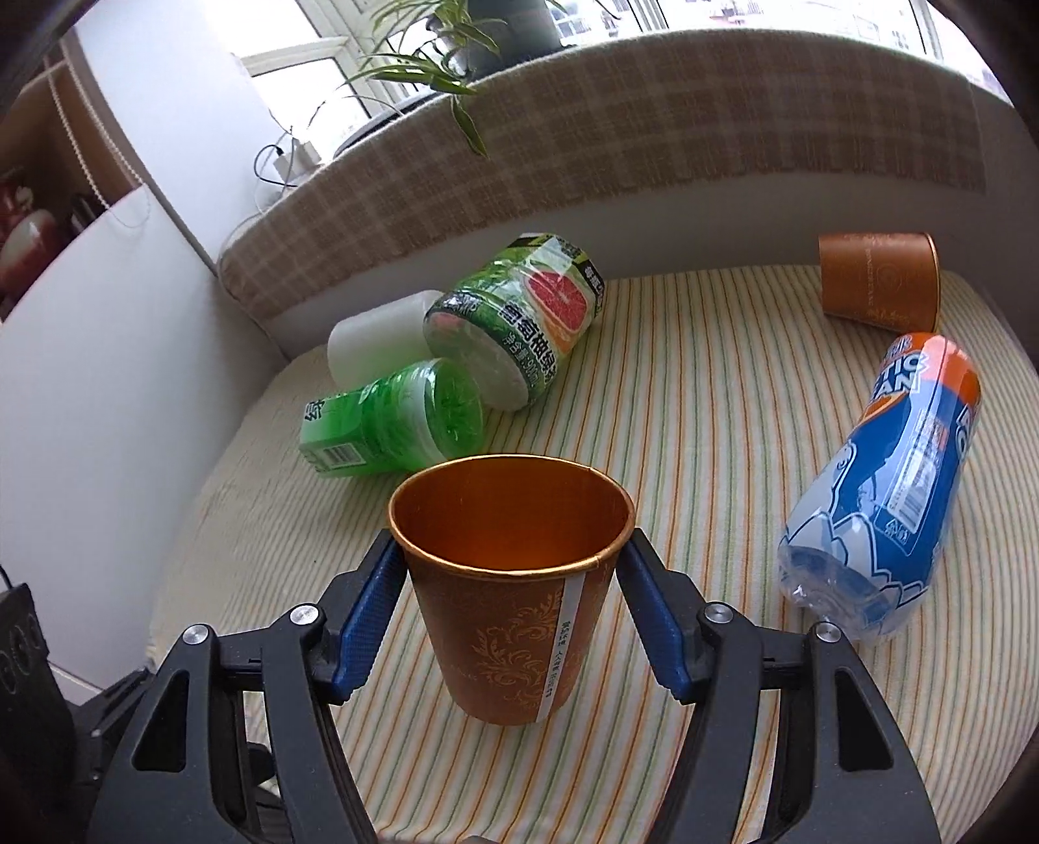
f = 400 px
Depth-wise, the orange paper cup at 510,543 or the green bottle: which comes first?
The orange paper cup.
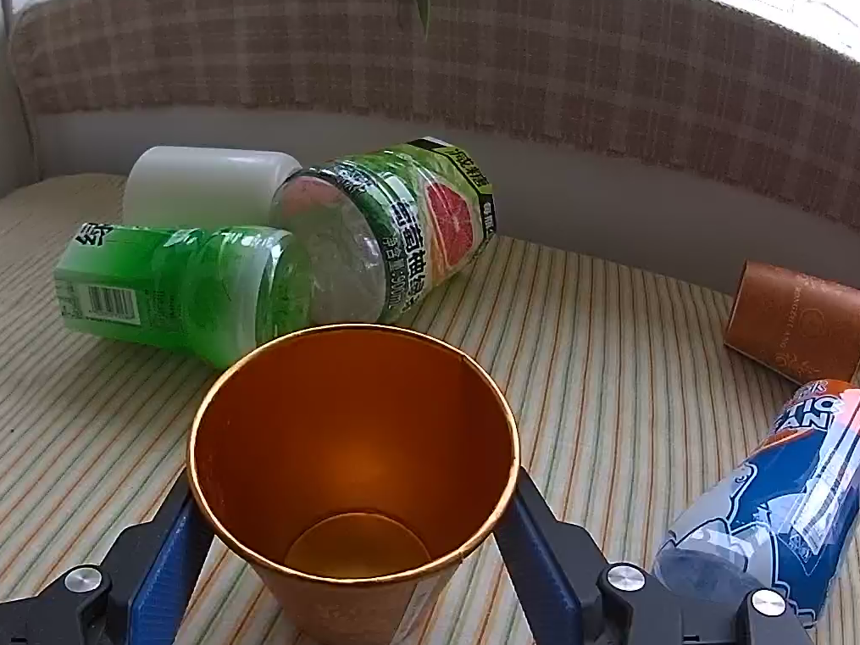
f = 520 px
Depth-wise, the white container or the orange paper cup at 356,456: which comes first?
The orange paper cup.
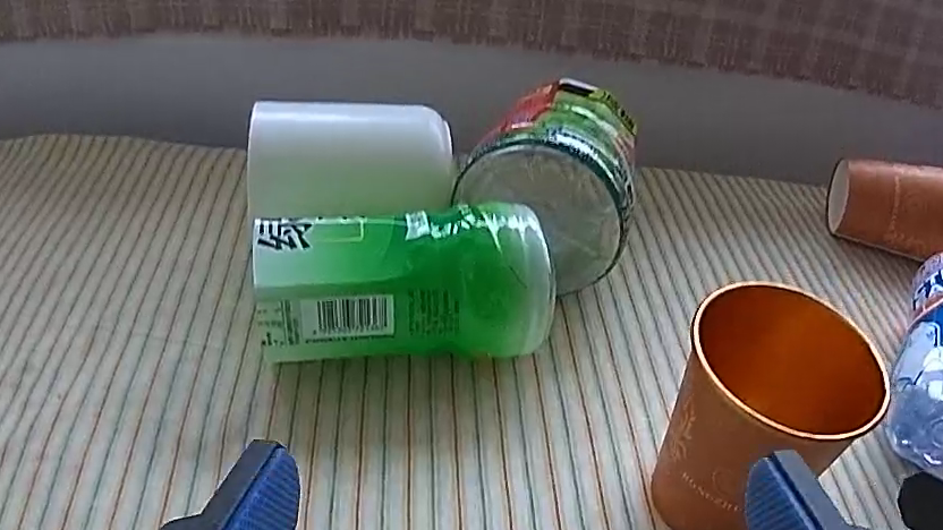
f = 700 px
Depth-wise, the orange paper cup at 894,207 or the white container at 315,156: which comes first?
The white container.
